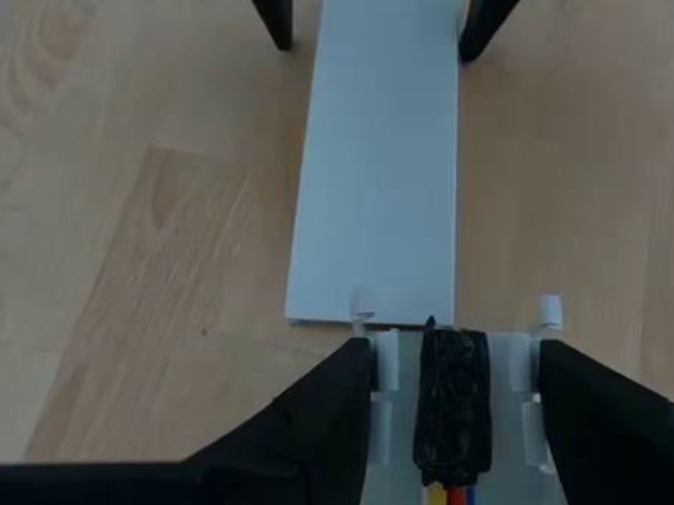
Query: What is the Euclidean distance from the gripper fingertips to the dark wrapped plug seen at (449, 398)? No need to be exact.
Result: 0.01 meters
